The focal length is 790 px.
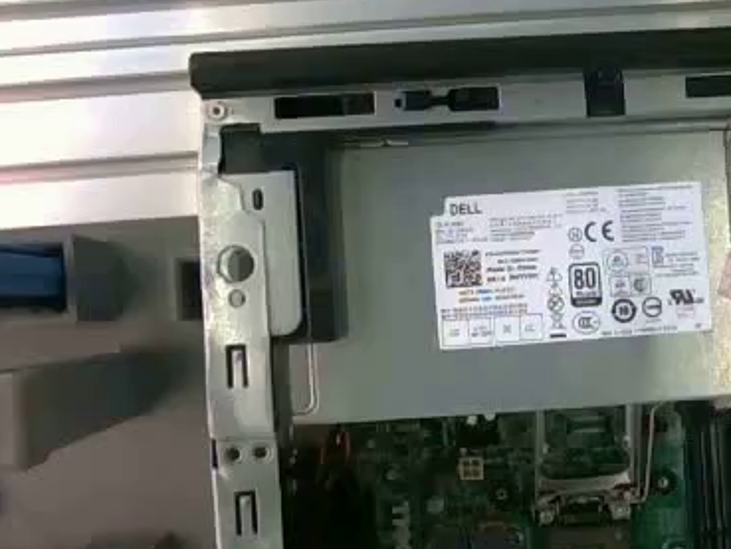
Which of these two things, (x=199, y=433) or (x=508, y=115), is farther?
(x=199, y=433)

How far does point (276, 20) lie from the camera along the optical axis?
38.6 cm

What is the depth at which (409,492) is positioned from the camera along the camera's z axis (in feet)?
1.17

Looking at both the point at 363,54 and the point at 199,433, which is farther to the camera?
the point at 199,433

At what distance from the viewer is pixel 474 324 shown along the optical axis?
0.22 metres

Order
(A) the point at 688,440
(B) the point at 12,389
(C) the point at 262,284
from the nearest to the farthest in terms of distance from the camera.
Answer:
1. (C) the point at 262,284
2. (B) the point at 12,389
3. (A) the point at 688,440

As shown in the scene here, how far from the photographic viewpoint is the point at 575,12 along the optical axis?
0.38m

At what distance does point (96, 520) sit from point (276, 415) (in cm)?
20.9

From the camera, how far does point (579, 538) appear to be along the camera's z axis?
352mm

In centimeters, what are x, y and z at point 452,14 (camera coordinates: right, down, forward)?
(4.3, -12.8, 38.3)

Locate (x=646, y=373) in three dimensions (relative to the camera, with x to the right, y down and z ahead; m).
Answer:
(0.079, 0.028, 0.216)

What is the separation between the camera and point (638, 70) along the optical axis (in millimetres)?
209

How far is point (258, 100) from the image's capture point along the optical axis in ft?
0.70

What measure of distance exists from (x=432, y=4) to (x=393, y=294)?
215 mm

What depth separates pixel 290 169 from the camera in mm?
212

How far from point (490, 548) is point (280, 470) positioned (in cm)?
7.6

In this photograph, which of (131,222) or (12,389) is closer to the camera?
(12,389)

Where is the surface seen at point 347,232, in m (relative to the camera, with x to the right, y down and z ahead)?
(-0.005, -0.012, 0.221)

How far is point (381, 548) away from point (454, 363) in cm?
17.1

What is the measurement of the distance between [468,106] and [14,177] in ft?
0.87

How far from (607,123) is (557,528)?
0.689 feet

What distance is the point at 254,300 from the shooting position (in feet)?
0.68

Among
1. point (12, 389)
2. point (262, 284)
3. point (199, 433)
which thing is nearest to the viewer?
point (262, 284)
